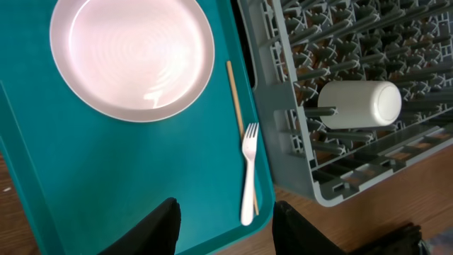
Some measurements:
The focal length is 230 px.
- gap fingertips the wooden stick: 25.6 centimetres
- the fork ahead of fingertips along the approach axis: 21.3 centimetres
- distance from fingertips to the teal tray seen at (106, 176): 25.0 centimetres
- the plate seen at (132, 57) sideways distance from gripper: left 11.9 centimetres
